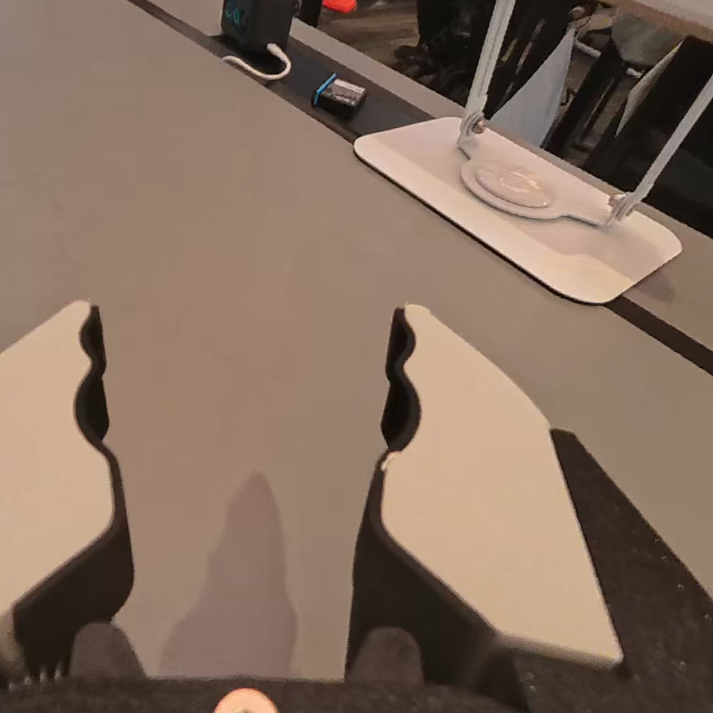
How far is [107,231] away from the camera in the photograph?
0.977 ft

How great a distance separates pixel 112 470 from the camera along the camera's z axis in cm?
7.4

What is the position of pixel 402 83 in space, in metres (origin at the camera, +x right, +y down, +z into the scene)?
(0.036, -0.284, 0.586)

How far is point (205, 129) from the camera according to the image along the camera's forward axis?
0.413 metres

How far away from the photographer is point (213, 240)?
0.321 m

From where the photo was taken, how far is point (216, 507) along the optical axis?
0.687 feet

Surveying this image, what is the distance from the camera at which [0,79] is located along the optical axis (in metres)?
0.380

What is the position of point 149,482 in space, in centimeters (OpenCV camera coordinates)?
(-8.5, 4.9, 20.7)

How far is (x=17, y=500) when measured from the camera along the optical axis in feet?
0.220

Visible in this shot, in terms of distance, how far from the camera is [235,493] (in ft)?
0.709

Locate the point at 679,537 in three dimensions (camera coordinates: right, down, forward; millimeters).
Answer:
(132, 77, 275)

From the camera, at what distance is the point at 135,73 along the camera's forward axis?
0.449 metres
